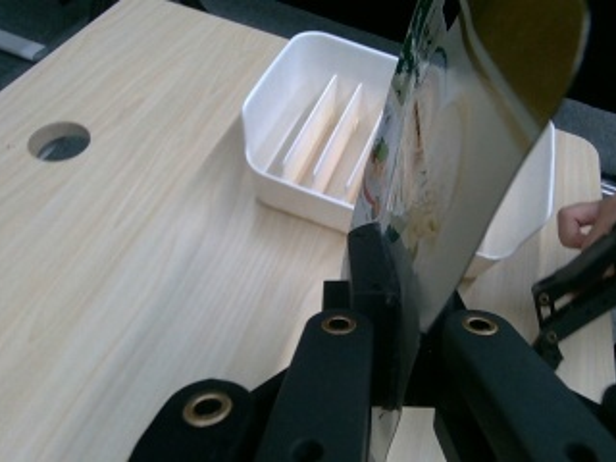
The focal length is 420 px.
Input: I'd like to know the distance between point <451, 324> and point <380, 76>. Give it in centimeters. Format: JSON
Output: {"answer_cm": 35.2}
Input: Which is at less depth: point <128, 307> or point <503, 337>? Format: JSON
Output: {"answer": "point <503, 337>"}
Input: Along the viewing direction, how far away is point <380, 76>? Give it in centimeters. Format: JSON
Output: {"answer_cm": 38.2}
Input: Let me know the depth of point <187, 262>. Give it in centimeters. Format: JSON
Output: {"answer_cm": 33.8}
Input: Give the depth of point <235, 270> relative to the camera. Give it in centimeters. Format: JSON
Output: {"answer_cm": 33.8}
Input: Say which is more distant from the camera: point <172, 76> or point <451, 324>. Format: JSON
Output: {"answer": "point <172, 76>"}
